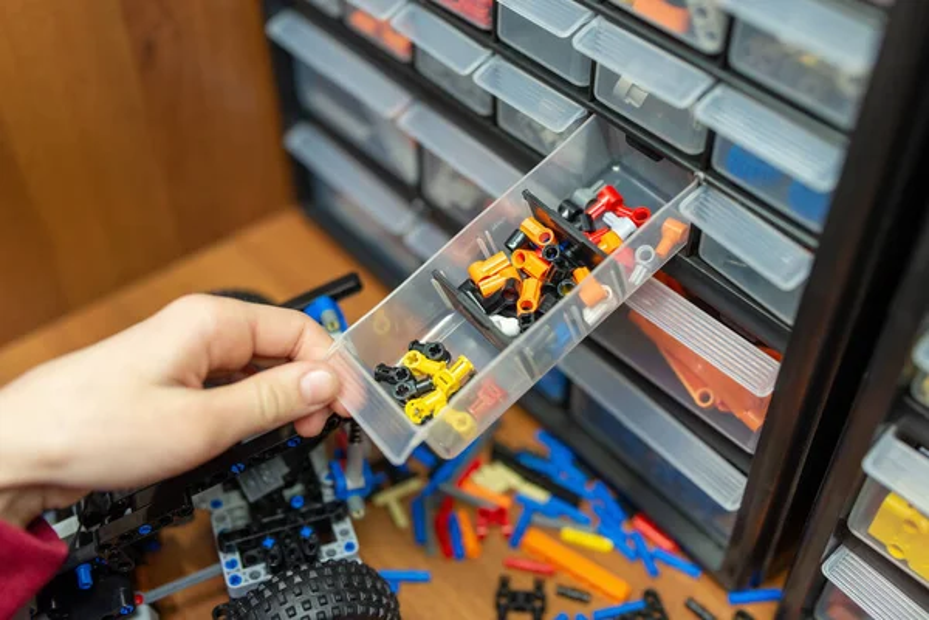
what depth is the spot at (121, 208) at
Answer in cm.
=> 74.8 centimeters, roughly.
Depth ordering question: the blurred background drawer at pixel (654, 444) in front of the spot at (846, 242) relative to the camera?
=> no
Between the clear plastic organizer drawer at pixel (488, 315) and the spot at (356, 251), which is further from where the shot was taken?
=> Looks like the spot at (356, 251).
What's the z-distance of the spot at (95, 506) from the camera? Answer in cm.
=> About 60.5 centimeters from the camera.
